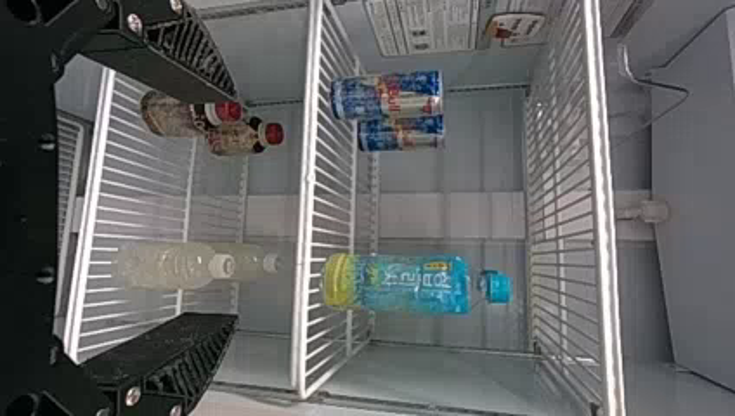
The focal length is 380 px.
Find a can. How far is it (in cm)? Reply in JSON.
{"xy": [399, 96], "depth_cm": 43.1}
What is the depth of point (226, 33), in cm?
53.8
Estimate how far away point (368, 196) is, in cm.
71.7
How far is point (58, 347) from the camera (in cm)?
9.3
